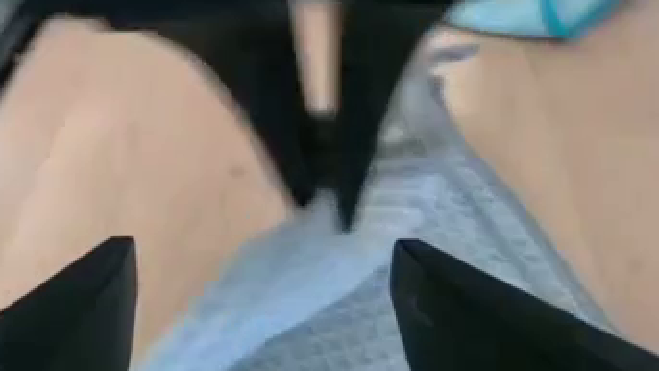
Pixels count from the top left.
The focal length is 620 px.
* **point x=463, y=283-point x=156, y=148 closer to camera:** point x=463, y=283
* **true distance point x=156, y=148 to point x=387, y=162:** 0.107 metres
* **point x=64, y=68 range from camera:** 0.337 metres
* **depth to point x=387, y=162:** 0.265 metres
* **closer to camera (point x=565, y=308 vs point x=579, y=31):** point x=565, y=308
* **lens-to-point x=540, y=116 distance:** 0.297 metres
